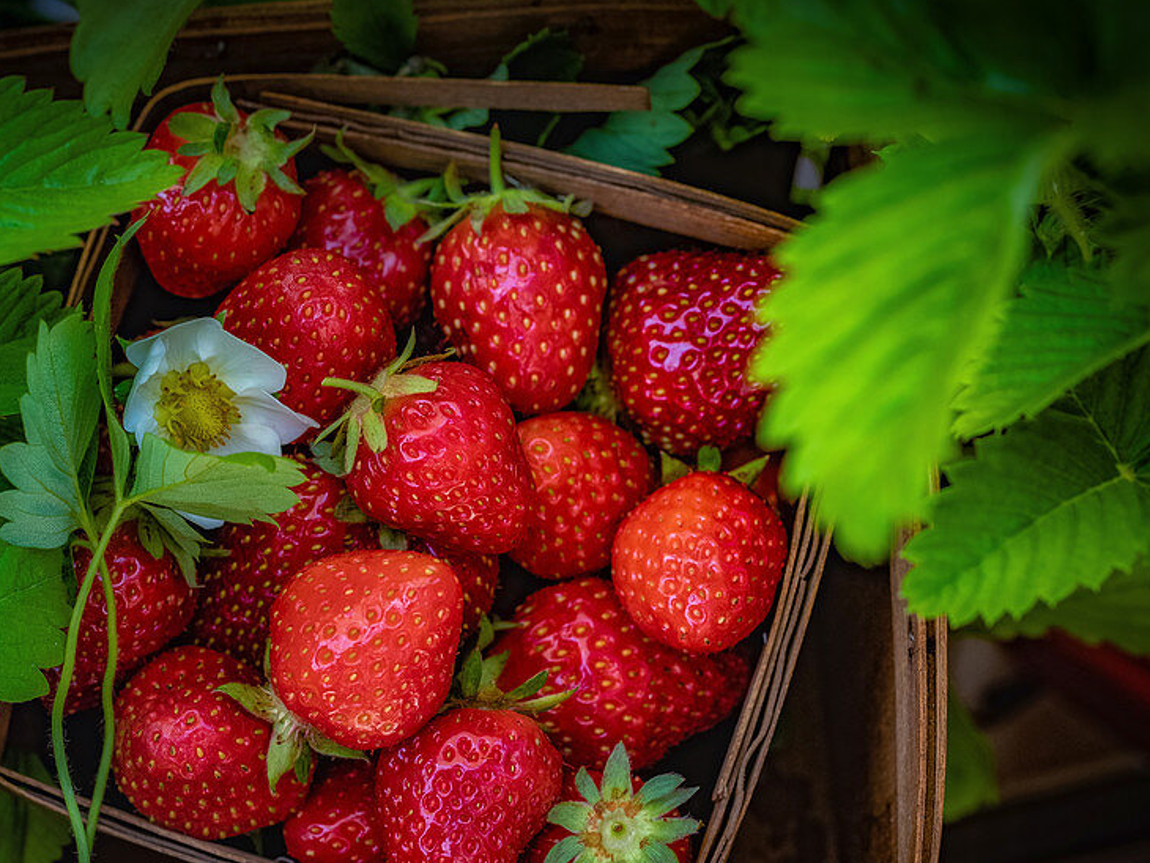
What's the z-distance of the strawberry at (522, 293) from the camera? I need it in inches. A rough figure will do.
8 in

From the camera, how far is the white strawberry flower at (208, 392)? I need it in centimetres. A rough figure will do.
21 cm

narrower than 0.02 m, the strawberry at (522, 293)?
no

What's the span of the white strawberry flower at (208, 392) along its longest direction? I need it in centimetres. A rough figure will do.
3 cm

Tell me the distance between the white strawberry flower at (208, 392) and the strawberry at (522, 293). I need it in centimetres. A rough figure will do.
6 cm

